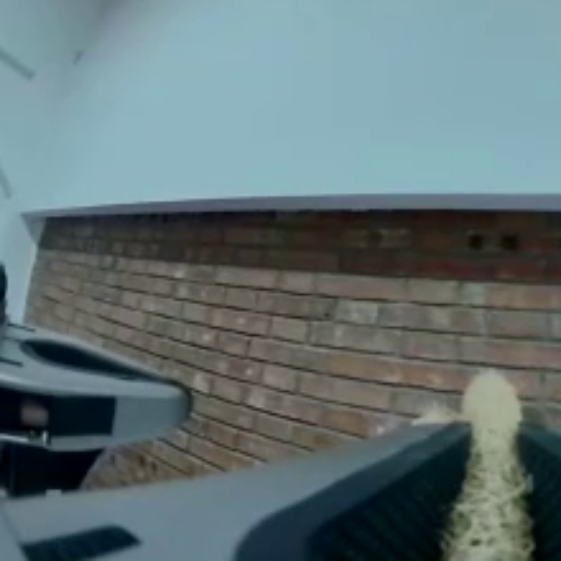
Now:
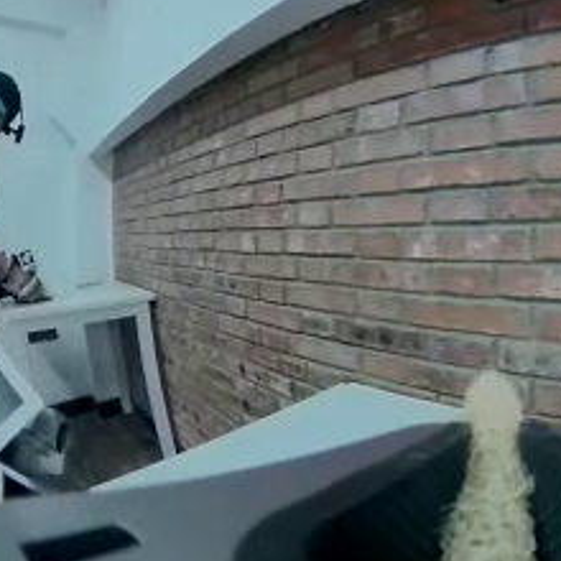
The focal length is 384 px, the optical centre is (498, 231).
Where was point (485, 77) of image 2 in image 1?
[454, 306]
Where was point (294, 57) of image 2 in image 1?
[279, 228]
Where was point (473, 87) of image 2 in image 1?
[443, 311]
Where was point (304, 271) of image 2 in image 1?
[262, 426]
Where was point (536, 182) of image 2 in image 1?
hidden
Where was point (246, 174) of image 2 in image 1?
[209, 317]
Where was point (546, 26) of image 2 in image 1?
[506, 277]
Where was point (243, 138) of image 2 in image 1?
[211, 281]
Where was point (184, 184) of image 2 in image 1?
[132, 296]
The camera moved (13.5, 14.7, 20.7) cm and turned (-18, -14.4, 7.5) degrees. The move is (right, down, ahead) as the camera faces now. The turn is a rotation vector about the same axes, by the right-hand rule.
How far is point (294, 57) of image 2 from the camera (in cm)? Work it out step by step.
Match in image 1: (279, 228)
Lens distortion: too large to triangulate
Estimated depth ≈ 79.1 cm
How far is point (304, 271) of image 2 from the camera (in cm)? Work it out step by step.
Match in image 1: (262, 426)
Lens distortion: too large to triangulate
Estimated depth ≈ 77.4 cm
